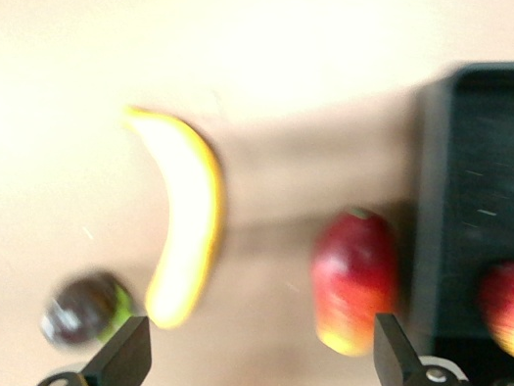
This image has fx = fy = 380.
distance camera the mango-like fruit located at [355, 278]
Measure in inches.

10.8 in.

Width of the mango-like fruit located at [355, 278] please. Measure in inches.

2.7 in.

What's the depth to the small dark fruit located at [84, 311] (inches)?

12.2 in.

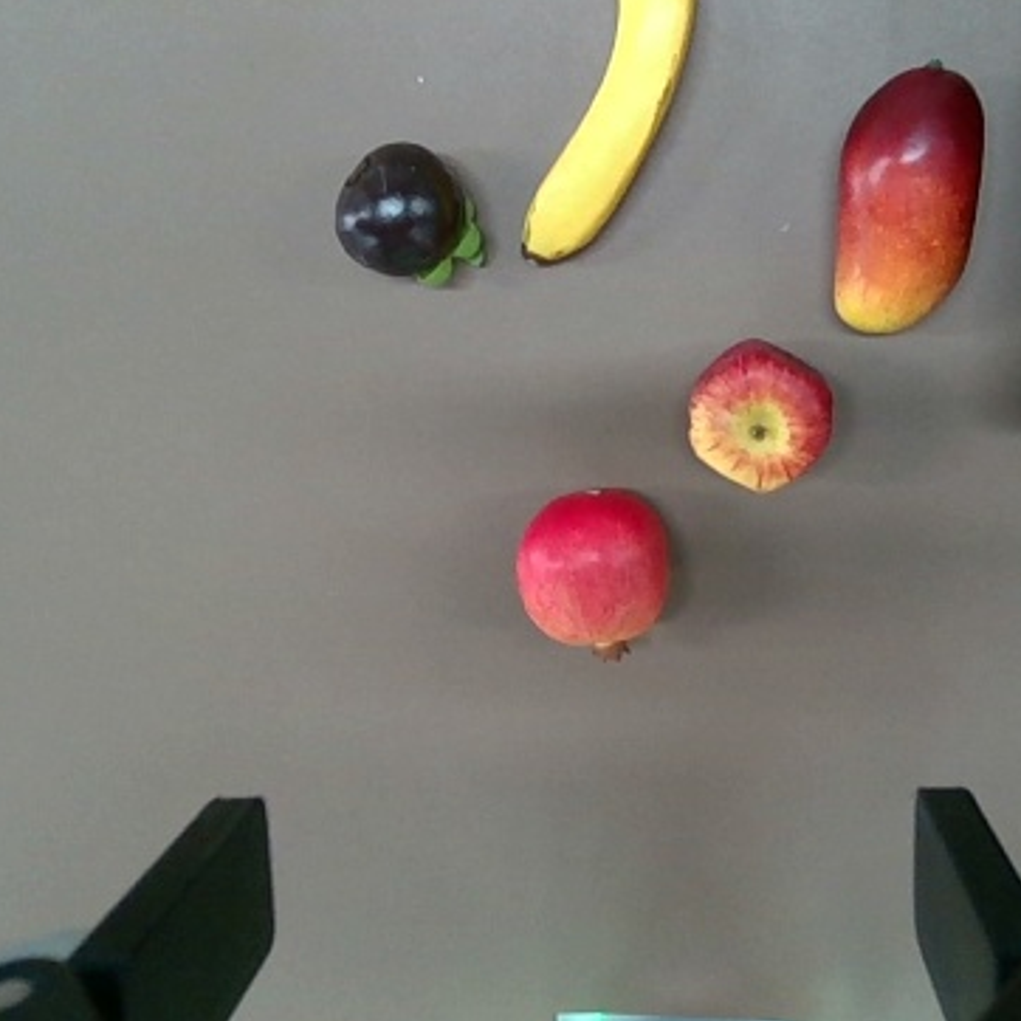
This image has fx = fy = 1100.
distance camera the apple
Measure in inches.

20.0 in.

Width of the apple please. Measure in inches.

2.6 in.

